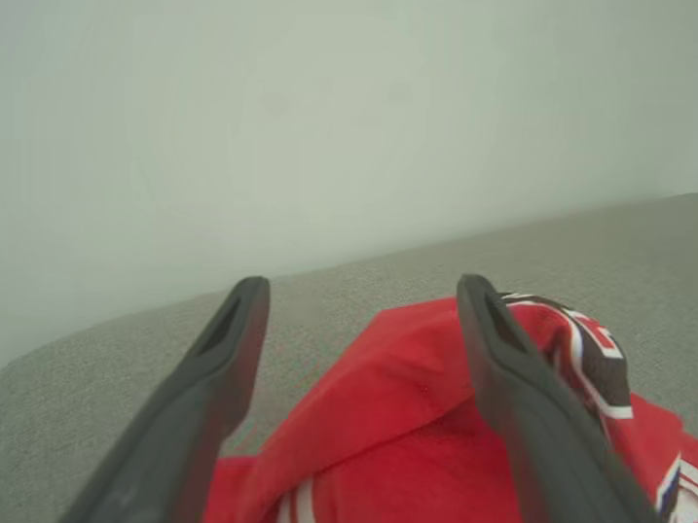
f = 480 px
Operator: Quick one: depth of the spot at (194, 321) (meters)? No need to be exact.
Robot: About 0.30 m.
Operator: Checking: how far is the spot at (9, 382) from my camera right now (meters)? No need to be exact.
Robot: About 0.25 m.
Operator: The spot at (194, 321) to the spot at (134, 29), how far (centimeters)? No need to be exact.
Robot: About 18 cm.
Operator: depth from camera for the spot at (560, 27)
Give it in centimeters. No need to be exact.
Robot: About 44 cm.
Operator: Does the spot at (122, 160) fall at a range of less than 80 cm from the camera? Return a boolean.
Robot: True
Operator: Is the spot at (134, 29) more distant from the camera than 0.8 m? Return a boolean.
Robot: False
